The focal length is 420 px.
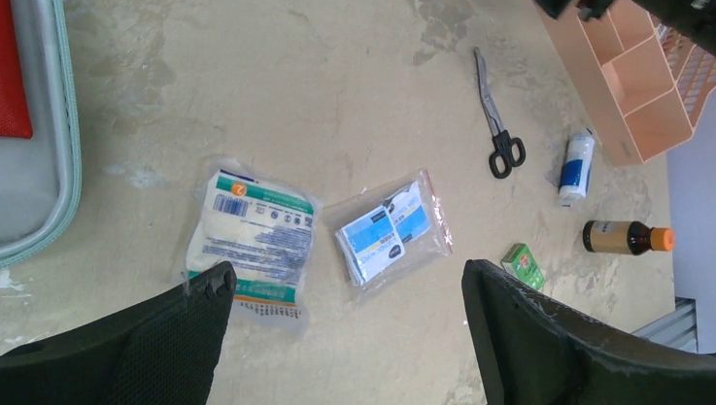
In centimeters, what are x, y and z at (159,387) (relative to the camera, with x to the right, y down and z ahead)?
(-4.5, 4.2, 9.7)

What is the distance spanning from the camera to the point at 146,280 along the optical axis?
0.282m

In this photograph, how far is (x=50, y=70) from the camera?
0.191 m

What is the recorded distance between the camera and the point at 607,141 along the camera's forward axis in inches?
23.02

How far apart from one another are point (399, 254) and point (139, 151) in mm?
220

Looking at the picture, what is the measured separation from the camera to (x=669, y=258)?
2.323ft

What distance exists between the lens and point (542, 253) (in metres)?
0.510

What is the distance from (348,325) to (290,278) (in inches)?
2.86

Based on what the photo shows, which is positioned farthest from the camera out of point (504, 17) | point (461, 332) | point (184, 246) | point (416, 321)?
point (504, 17)

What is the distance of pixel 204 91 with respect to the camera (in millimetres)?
304

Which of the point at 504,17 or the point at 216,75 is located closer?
the point at 216,75

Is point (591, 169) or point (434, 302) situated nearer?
point (434, 302)

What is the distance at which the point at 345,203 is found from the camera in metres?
0.362

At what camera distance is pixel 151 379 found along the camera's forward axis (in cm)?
9.3

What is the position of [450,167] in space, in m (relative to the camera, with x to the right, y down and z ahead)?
(0.096, -0.036, 0.430)

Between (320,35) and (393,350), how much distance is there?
0.288 metres

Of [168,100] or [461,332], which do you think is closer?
[168,100]

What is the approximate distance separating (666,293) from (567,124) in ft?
1.305

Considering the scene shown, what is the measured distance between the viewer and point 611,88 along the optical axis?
56.2 centimetres

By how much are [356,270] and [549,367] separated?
270 millimetres

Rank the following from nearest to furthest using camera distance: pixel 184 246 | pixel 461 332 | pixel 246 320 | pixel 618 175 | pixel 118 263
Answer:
pixel 118 263, pixel 184 246, pixel 246 320, pixel 461 332, pixel 618 175

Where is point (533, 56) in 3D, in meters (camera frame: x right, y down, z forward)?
(0.221, -0.183, 0.510)

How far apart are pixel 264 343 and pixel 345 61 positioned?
0.243 meters
